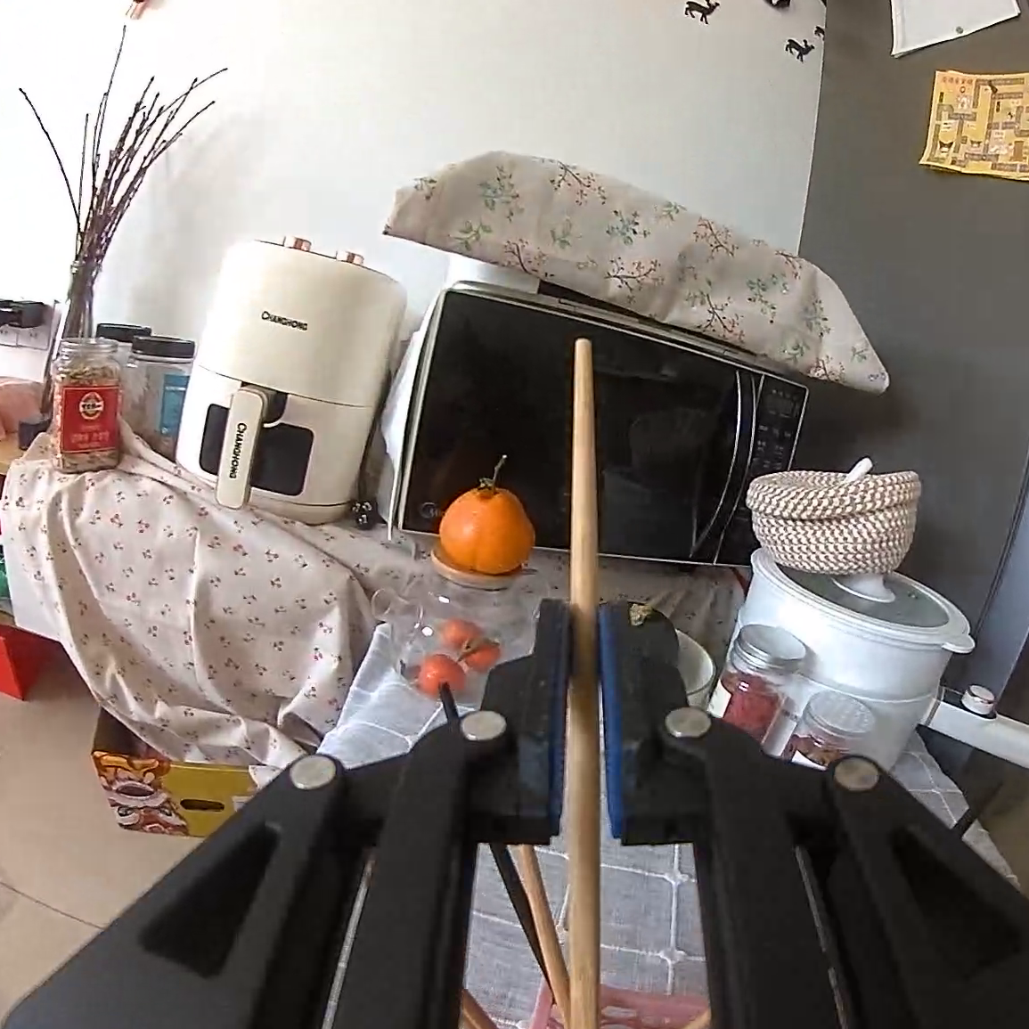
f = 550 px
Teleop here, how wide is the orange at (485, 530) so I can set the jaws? ~8 centimeters.
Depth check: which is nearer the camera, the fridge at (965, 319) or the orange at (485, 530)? The orange.
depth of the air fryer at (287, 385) ~49 centimeters.
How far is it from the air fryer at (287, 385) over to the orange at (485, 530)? ~27 centimeters.
